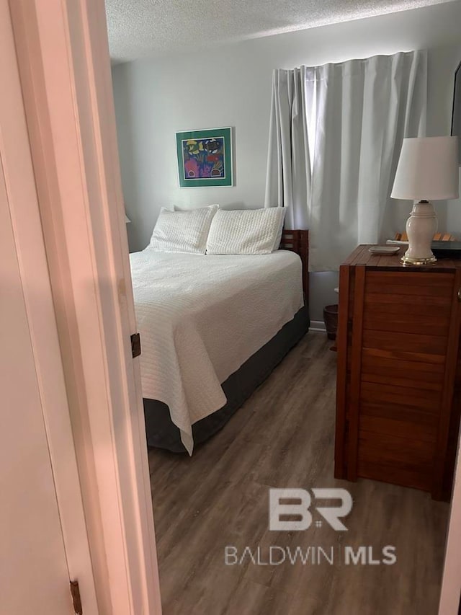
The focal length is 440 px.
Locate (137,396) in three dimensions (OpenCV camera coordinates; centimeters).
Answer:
(-23, 22, 108)

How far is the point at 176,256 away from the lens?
11.8 feet

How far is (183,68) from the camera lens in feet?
12.8

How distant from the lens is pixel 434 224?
1799 mm

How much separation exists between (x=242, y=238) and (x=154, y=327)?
171 centimetres

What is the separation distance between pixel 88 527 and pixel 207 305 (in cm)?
131

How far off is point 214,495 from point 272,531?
313 millimetres

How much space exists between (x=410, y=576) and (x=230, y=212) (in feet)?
9.46

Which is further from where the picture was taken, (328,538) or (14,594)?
(328,538)

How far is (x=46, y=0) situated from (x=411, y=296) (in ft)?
4.79

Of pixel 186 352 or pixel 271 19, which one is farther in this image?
pixel 271 19

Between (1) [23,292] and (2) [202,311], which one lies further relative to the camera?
(2) [202,311]

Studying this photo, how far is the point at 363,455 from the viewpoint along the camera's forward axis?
195 cm

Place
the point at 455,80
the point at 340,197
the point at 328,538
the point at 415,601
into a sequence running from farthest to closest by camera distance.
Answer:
the point at 340,197, the point at 455,80, the point at 328,538, the point at 415,601

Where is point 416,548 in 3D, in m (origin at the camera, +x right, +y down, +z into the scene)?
(0.68, 0.88, 1.61)

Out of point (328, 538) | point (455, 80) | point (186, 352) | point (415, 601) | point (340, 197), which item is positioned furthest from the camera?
point (340, 197)

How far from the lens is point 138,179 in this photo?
4.39m

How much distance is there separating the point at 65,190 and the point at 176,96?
3518 millimetres

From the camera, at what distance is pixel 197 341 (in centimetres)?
211

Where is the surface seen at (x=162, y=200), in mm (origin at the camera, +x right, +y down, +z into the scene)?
(-670, -1049, 4328)

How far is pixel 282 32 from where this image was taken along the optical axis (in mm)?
3445

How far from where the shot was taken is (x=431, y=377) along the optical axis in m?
1.75

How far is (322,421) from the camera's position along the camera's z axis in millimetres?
2471
